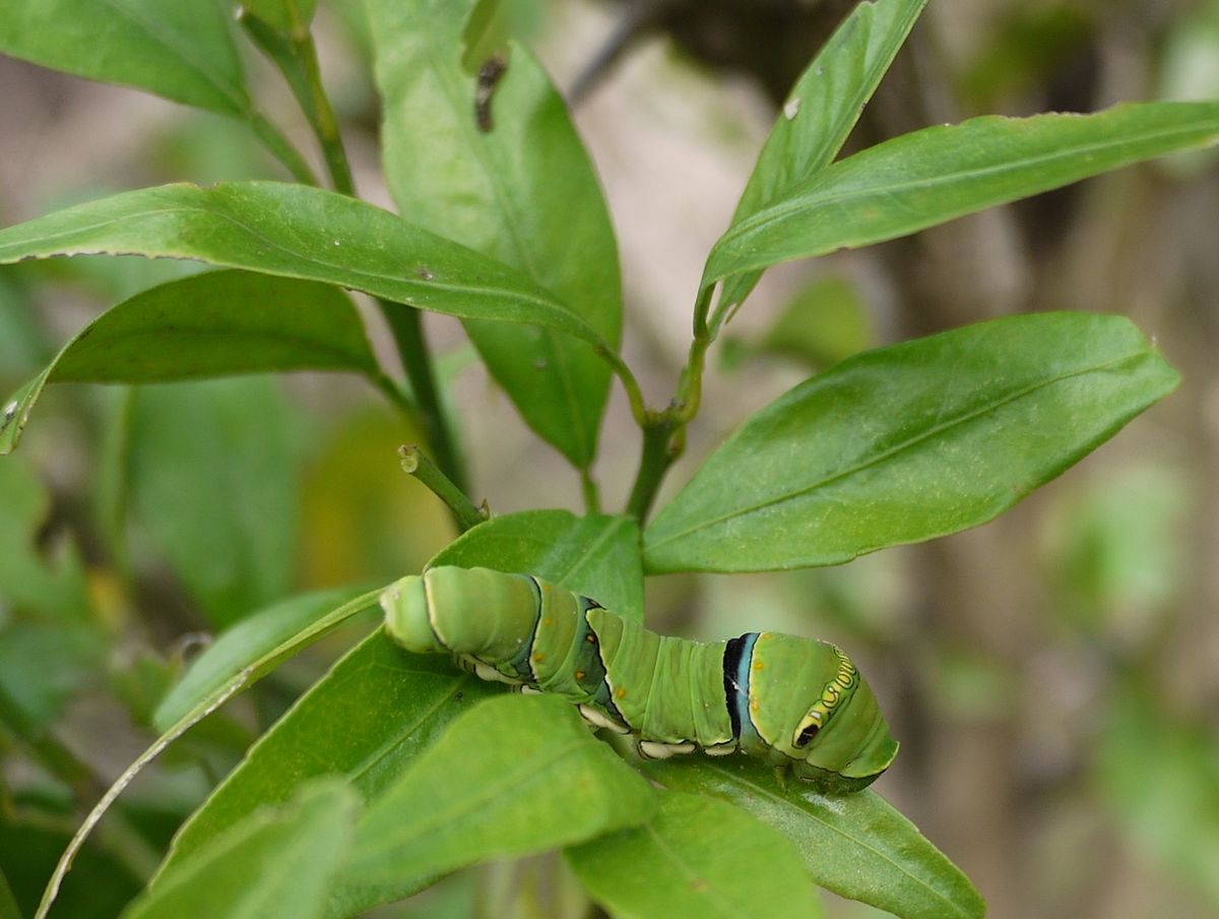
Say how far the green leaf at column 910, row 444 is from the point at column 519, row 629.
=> 1.4 inches
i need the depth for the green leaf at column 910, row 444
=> 5.6 inches
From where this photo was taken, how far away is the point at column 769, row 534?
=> 5.7 inches
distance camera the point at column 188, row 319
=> 5.8 inches
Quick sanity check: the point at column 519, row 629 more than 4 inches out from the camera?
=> yes
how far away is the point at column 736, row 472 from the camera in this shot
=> 5.8 inches
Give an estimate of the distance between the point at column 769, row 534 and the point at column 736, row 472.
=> 0.3 inches
